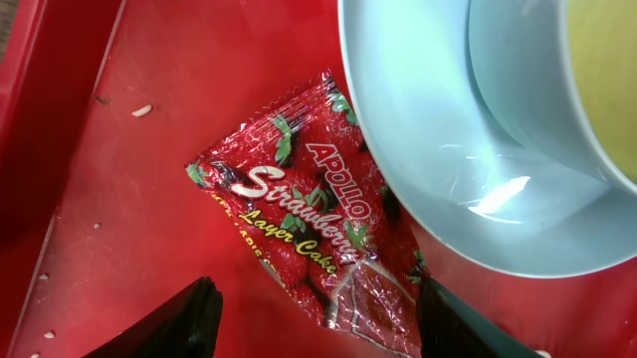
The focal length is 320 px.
Prompt: Which way should the gripper move sideways to get away from the light-blue plate at (428, 149), left or right?
Response: Left

Prompt: Say the robot moves its gripper 64 mm forward in the direction it's pointing. Would the fingertips end up short of where they'd be level with the light-blue plate at (428, 149)? Write 1 for yes and 0 for no.
Response: 0

Prompt: The yellow cup at (607, 69): which way does the light-blue plate at (428, 149) have to move to get there, right or left?
Response: Right

Prompt: In the picture, does the path from the light-blue plate at (428, 149) to the yellow cup at (607, 69) go down or up?
Response: Up

Prompt: depth check: moving the light-blue plate at (428, 149) to the yellow cup at (607, 69), does it go closer to the camera or farther from it?
Response: Closer

